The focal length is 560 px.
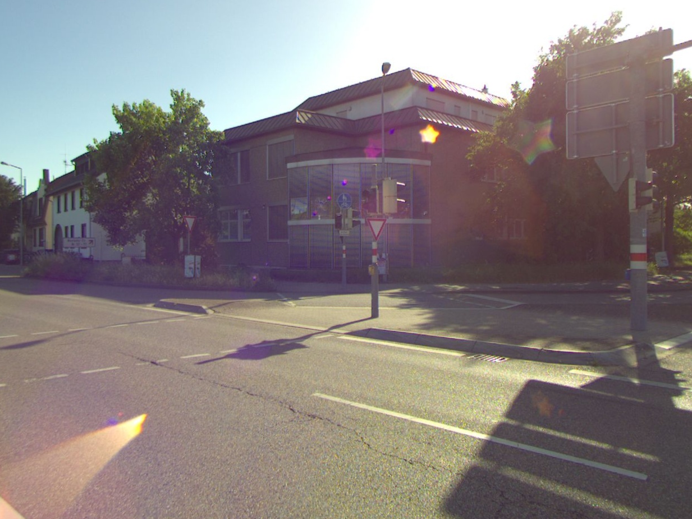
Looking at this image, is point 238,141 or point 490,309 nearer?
point 490,309

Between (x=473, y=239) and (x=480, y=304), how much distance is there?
872 inches

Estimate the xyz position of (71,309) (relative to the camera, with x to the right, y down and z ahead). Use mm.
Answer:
(-6375, 1146, 12336)

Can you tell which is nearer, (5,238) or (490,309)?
(490,309)

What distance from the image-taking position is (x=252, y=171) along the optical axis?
35.7m

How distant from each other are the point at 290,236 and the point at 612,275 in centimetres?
1645

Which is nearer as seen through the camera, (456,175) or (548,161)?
(548,161)

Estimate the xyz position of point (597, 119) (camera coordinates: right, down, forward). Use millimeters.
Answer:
(5303, -2895, 12533)

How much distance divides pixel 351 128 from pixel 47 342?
94.3ft

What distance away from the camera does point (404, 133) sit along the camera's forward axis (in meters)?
33.6

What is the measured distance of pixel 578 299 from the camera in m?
17.6

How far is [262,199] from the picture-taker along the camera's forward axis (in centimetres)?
3505

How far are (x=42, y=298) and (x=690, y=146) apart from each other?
26.1 metres

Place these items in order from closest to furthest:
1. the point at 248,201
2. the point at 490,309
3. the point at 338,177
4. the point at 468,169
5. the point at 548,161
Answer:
the point at 490,309 → the point at 548,161 → the point at 338,177 → the point at 468,169 → the point at 248,201

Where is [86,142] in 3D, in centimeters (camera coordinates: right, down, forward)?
(-1695, -733, 3446)

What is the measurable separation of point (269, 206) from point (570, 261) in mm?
17224

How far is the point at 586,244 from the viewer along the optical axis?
37508mm

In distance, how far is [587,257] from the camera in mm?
32277

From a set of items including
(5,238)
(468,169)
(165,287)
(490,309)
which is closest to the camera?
(490,309)

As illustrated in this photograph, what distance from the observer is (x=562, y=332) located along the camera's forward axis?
9.79 metres

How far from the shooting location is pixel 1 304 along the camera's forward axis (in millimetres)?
13170

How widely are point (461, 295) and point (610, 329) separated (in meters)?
7.61

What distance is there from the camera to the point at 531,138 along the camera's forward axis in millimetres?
26961
